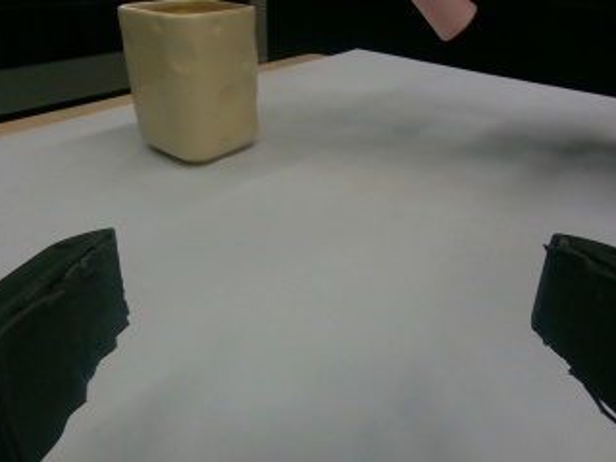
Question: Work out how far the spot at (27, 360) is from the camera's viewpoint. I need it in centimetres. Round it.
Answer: 6 centimetres

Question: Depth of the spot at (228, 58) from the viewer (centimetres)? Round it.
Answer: 31 centimetres

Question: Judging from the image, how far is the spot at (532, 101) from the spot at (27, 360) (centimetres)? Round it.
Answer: 58 centimetres

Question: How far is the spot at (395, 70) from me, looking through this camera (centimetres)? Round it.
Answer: 62 centimetres

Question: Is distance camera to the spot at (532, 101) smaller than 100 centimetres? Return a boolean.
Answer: true

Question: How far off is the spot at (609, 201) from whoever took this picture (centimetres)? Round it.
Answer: 32 centimetres

